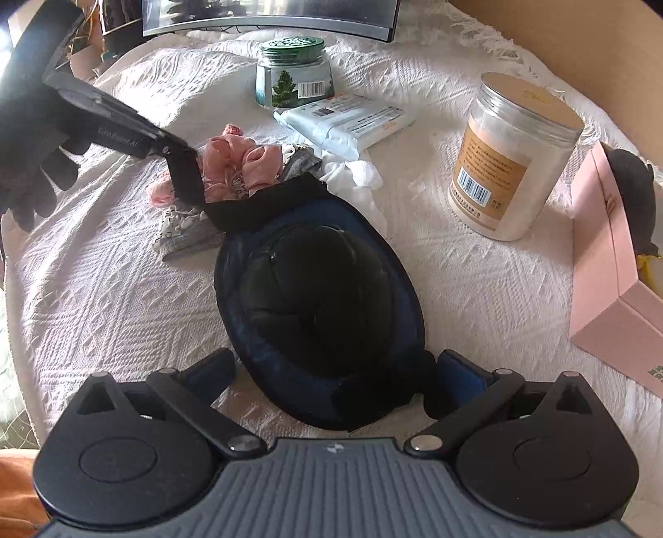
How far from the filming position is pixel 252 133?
0.28 m

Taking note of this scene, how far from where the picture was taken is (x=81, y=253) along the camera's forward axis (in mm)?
189

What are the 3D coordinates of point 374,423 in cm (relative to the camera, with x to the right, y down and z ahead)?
(1.6, 6.0, 12.1)

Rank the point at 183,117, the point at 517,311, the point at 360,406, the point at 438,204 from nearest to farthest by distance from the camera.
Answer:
the point at 360,406
the point at 517,311
the point at 438,204
the point at 183,117

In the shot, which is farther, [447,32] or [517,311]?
[447,32]

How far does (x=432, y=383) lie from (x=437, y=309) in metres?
0.06

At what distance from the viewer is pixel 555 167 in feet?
0.47

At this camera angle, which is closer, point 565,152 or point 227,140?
point 565,152

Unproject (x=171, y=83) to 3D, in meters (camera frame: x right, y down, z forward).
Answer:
(-0.215, -0.261, 0.296)

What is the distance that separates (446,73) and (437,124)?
70 millimetres

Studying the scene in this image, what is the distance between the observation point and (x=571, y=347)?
15.1cm

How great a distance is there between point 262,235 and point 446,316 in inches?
4.24

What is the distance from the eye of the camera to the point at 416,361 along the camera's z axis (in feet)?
0.42

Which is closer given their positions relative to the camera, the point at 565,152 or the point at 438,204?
the point at 565,152

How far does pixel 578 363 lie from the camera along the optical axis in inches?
5.69

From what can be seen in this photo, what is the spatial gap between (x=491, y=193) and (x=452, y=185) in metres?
0.04

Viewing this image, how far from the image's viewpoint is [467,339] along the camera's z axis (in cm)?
15.7

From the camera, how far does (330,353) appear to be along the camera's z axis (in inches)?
4.75

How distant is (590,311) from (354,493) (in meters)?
0.18

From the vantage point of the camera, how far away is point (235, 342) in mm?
130

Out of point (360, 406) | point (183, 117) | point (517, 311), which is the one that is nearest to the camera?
point (360, 406)

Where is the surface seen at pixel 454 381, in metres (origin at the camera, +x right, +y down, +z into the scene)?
(0.044, 0.036, 0.105)
